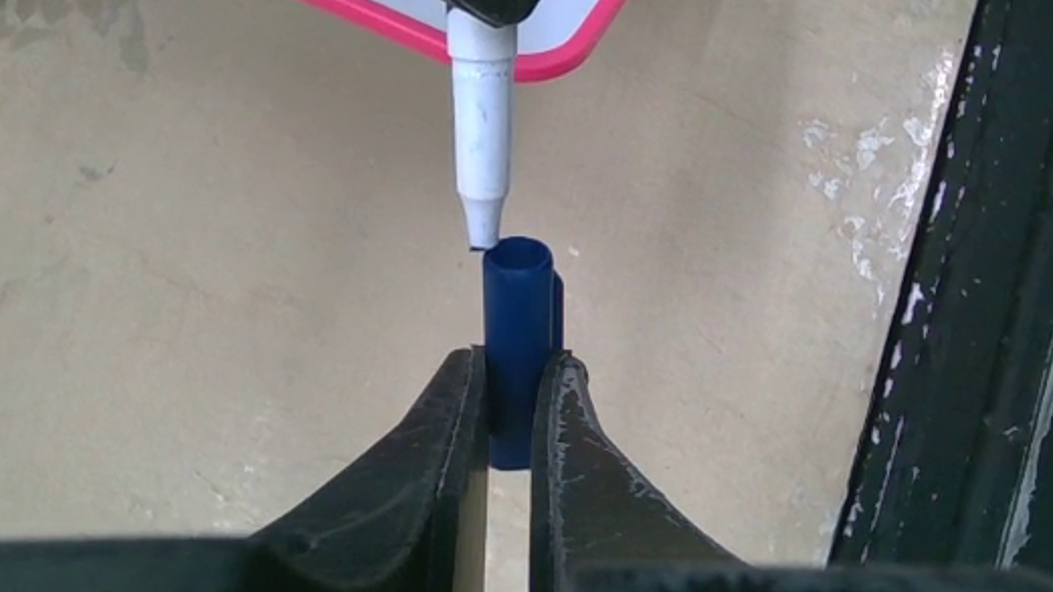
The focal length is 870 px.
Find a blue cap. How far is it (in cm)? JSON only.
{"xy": [520, 326], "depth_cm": 13.4}
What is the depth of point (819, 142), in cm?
38.2
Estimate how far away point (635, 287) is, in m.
0.38
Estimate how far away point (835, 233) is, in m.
0.38
